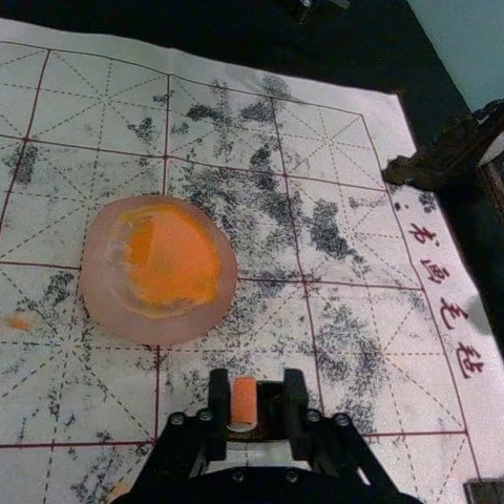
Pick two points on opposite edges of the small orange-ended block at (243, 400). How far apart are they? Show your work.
Real size: about 1.9 cm
Endpoints: (243, 376), (243, 429)
Size in pixels = 429 - 376 = 53 px
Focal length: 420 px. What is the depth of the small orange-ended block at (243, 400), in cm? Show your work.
Distance = focal length * real size / size in pixels = 420 * 1.9 / 53 = 15.1 cm
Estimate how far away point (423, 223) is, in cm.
35.5
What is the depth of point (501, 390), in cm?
28.6
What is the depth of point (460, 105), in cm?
47.7
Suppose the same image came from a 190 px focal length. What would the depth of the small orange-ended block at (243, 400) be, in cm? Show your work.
Distance = focal length * real size / size in pixels = 190 * 1.9 / 53 = 6.8 cm
